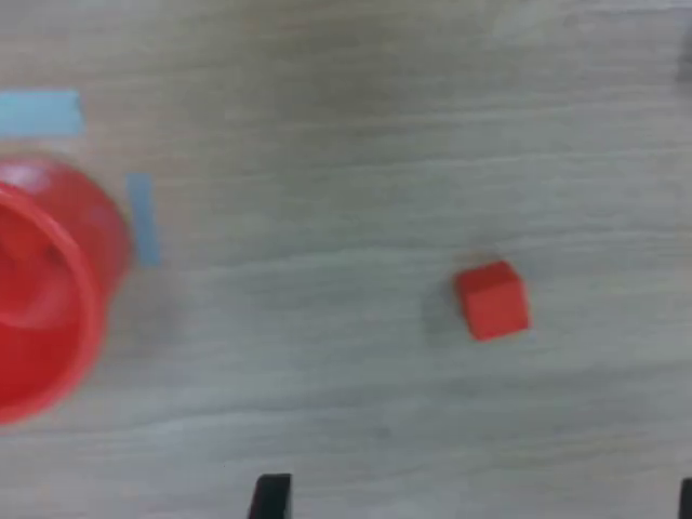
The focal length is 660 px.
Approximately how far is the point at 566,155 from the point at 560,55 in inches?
1.69

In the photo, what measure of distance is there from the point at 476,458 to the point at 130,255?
20.4 cm

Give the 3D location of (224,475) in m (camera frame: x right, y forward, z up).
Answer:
(-0.062, 0.342, -0.110)

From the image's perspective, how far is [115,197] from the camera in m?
0.287

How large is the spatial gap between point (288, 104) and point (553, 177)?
0.123 metres

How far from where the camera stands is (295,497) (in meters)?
0.351

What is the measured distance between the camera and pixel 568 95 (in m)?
0.287

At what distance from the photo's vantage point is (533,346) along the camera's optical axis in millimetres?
330

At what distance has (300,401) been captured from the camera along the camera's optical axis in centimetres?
33.0

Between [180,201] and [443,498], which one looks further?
[443,498]

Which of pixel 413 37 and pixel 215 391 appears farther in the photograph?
pixel 215 391

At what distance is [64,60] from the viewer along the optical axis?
267 mm

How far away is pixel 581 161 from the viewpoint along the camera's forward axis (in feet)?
0.977

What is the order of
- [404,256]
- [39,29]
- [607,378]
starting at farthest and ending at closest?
[607,378] → [404,256] → [39,29]

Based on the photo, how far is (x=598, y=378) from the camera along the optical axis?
0.339m

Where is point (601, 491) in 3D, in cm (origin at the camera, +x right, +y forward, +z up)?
(14.0, 36.5, -12.6)

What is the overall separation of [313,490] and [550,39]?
9.74 inches

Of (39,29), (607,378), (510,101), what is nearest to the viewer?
(39,29)

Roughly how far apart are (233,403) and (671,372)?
223mm

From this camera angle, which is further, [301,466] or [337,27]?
[301,466]

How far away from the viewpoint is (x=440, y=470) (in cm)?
35.2

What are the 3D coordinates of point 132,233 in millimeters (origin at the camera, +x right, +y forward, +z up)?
(-94, 293, 13)

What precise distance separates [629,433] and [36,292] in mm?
302
